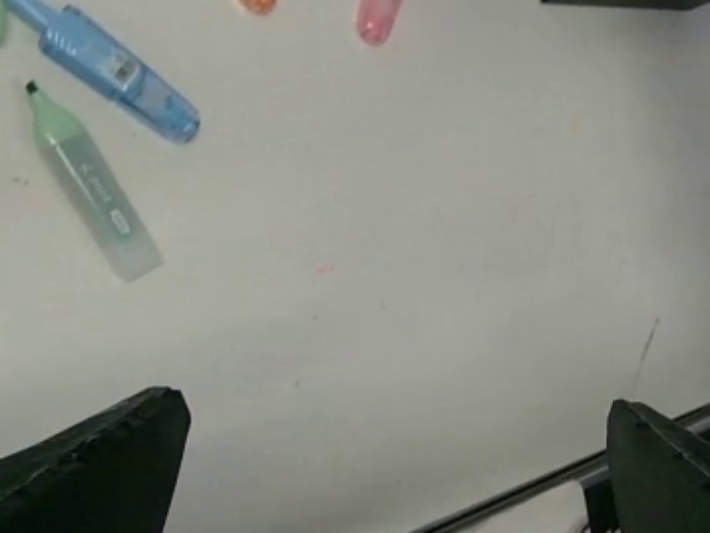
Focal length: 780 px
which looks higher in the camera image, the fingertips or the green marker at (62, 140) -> The green marker at (62, 140) is higher in the camera image.
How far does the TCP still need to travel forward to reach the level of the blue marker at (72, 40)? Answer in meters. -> Estimated 0.262 m.
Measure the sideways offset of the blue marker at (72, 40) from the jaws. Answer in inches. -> 6.6 in to the left or so.
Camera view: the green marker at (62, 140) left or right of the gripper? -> Left for the green marker at (62, 140).
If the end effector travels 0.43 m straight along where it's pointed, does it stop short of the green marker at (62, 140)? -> no
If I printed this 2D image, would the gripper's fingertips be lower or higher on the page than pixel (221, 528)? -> In the 2D image, the gripper's fingertips appear higher than pixel (221, 528).
